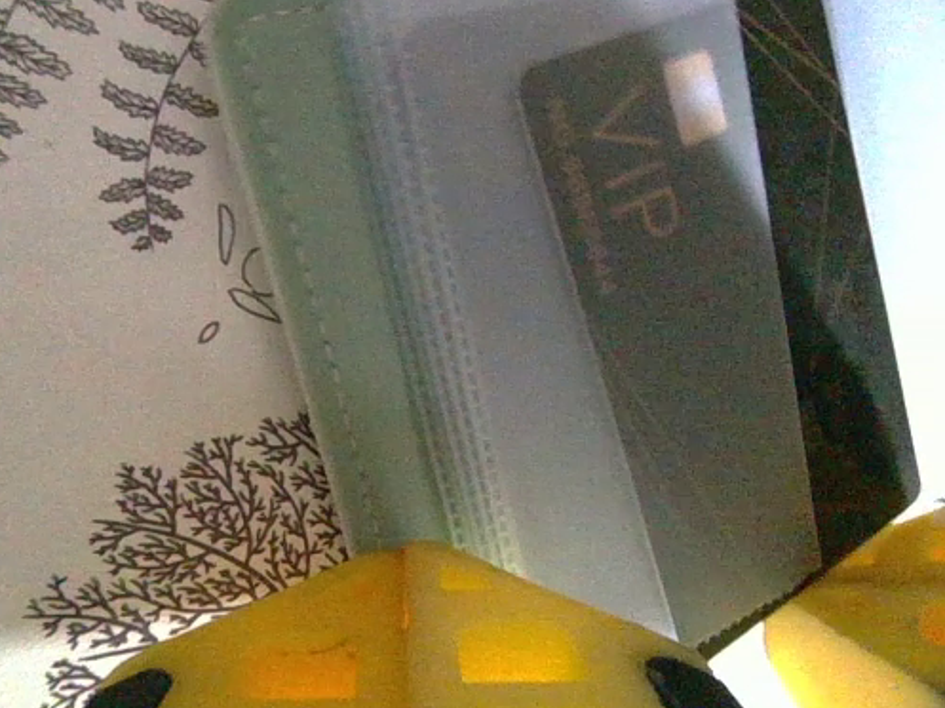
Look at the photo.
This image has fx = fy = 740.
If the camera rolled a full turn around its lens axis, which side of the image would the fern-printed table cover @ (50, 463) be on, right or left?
left
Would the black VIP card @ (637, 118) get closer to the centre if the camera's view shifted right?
yes
